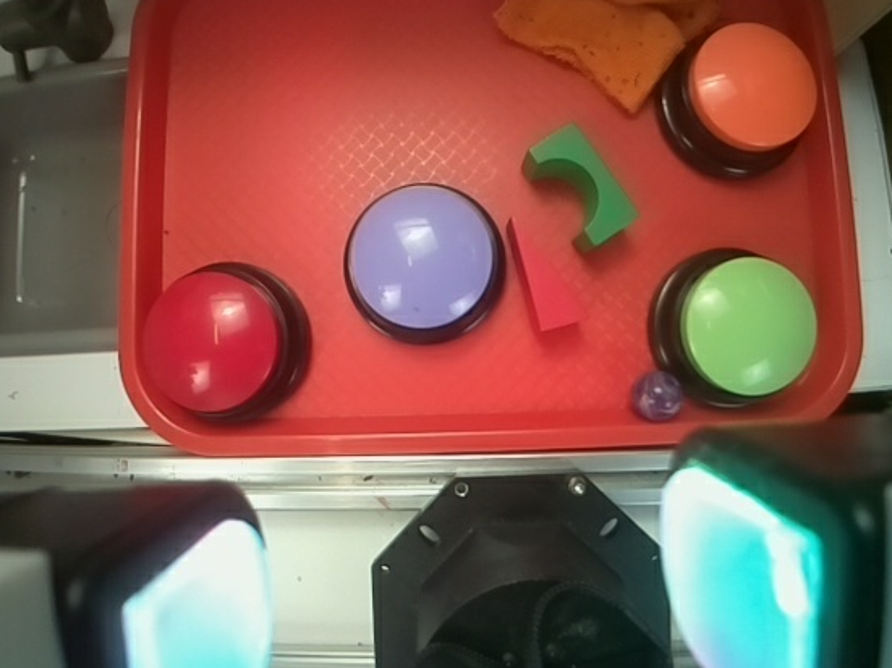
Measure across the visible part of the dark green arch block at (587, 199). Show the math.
True size ≈ 6.1 cm
Opposite edges: (544, 140), (613, 236)
Apparent size = √((613 - 544)² + (236 - 140)²) = 118 px
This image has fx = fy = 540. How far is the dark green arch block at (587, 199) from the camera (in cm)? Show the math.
Distance from the camera = focal length × true size / apparent size = 540 × 6.1 / 118 = 27.9 cm
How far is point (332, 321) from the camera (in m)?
0.298
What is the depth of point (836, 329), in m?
0.293
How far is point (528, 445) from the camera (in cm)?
28.7
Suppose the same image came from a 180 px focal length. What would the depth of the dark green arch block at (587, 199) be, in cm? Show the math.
Distance from the camera = focal length × true size / apparent size = 180 × 6.1 / 118 = 9.3 cm
